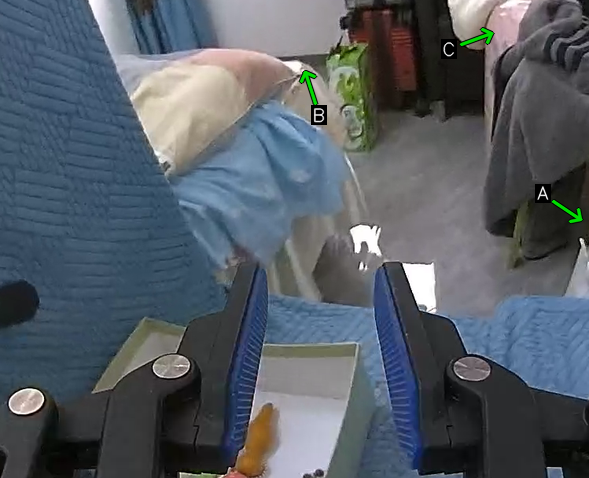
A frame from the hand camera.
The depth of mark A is 3.6 feet.
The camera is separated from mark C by 3.6 feet.
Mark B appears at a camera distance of 3.2 feet.
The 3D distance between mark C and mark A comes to 1.8 feet.
